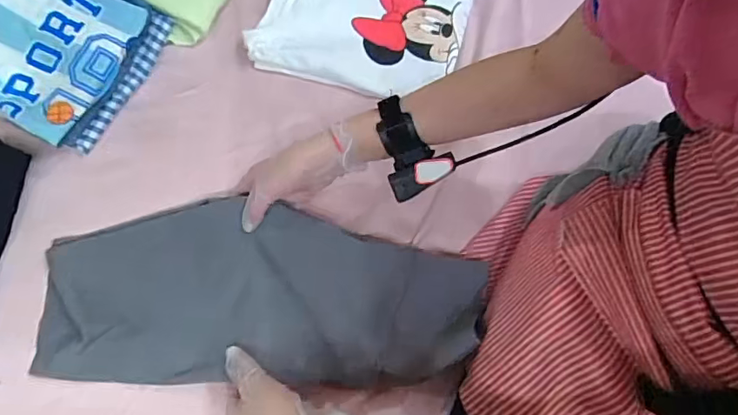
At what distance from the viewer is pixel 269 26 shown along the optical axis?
0.653 meters

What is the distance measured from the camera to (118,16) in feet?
1.963

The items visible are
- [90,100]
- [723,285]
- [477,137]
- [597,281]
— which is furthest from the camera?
[90,100]

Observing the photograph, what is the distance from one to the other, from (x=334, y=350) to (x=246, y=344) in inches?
3.54

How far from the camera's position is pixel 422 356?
539 millimetres

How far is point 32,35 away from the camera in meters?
0.586

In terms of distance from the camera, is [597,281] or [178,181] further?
[178,181]

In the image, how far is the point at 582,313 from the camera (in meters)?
0.476

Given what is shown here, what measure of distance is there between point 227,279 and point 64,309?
16.5 centimetres

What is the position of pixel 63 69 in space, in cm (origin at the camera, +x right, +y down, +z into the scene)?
(-33.7, -15.3, 58.5)

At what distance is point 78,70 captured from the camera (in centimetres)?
57.7

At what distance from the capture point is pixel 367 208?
609 millimetres

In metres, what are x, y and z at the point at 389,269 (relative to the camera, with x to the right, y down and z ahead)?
(0.023, 0.067, 0.576)

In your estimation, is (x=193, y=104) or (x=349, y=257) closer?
(x=349, y=257)

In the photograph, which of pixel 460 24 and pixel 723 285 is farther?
pixel 460 24

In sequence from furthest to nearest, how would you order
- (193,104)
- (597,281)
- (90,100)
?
(193,104), (90,100), (597,281)

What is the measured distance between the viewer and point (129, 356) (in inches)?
21.17

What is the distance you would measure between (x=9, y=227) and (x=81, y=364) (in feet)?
0.580

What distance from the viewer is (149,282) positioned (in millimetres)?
557

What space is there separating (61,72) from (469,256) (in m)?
0.496

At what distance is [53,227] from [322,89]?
338 mm

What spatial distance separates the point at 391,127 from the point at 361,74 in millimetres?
171

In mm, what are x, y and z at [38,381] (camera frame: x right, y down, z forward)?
(-325, 171, 530)
